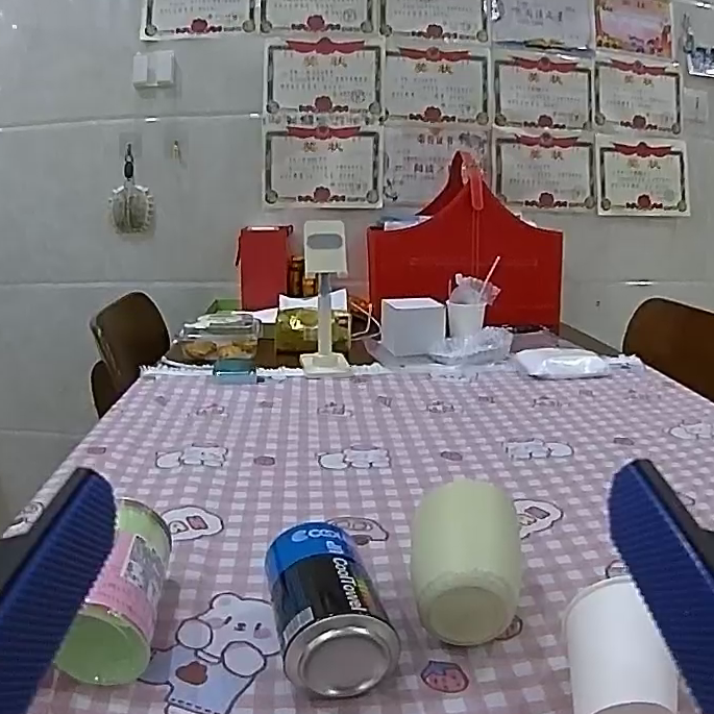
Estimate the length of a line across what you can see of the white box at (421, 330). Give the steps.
True span ≈ 11.9 cm
Edges: (379, 330), (446, 330)
Span in the image = 446 − 379 = 67 px
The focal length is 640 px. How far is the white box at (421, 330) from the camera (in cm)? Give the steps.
Depth = focal length × true span ÷ span in the image = 640 × 11.9 ÷ 67 = 113.7 cm
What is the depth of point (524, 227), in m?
1.32
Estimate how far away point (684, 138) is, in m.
1.53
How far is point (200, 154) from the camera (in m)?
1.46
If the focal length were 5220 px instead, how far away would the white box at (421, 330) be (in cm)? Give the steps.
Depth = focal length × true span ÷ span in the image = 5220 × 11.9 ÷ 67 = 927.1 cm
